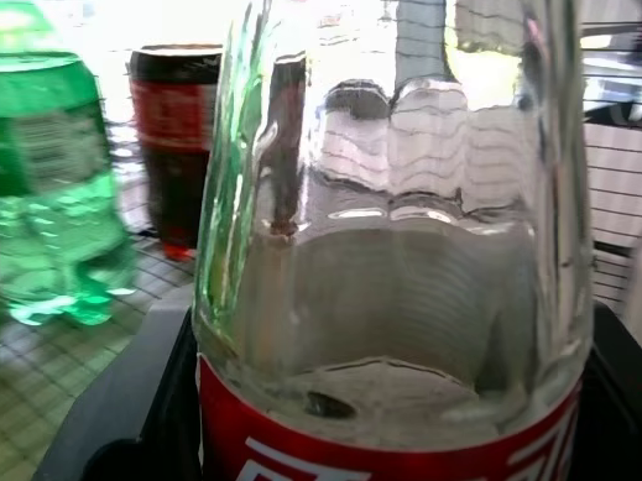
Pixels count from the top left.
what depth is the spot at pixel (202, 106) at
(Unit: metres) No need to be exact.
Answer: 0.26 m, roughly.
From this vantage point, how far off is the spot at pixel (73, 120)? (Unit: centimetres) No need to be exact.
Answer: 21 cm.
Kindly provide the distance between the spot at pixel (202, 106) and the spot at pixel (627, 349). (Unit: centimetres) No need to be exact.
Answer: 23 cm or so.
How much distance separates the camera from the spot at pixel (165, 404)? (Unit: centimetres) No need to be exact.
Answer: The spot at pixel (165, 404) sits about 6 cm away.
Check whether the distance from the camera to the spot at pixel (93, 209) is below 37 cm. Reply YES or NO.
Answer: YES
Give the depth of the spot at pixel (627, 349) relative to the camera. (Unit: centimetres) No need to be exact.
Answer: 7 cm, roughly.
